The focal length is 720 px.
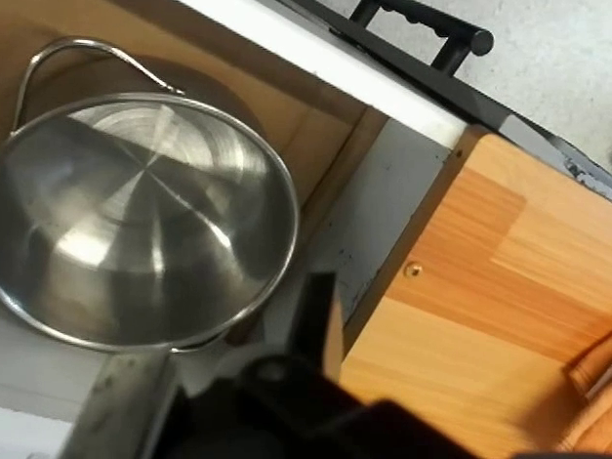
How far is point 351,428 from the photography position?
0.301ft

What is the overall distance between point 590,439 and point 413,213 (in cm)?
14.1

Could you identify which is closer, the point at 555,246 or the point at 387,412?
the point at 387,412

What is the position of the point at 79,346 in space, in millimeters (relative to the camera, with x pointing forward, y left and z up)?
(304, 89, -46)

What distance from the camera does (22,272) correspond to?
0.293 metres

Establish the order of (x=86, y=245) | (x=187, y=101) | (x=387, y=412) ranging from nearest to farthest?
1. (x=387, y=412)
2. (x=187, y=101)
3. (x=86, y=245)

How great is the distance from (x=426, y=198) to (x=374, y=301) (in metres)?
0.046

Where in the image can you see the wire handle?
(82,43)

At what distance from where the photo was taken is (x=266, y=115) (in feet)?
1.081

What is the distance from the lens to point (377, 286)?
11.37 inches

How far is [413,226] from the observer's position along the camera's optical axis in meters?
0.282

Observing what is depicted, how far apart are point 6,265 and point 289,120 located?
12.9 centimetres

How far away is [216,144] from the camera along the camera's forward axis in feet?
0.992

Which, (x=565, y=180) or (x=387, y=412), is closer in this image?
(x=387, y=412)

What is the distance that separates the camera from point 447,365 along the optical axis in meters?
0.305

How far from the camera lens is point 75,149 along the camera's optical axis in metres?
0.293

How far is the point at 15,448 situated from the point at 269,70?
17.7 cm

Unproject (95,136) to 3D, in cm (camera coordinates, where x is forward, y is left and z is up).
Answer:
(29.4, 8.1, 3.6)
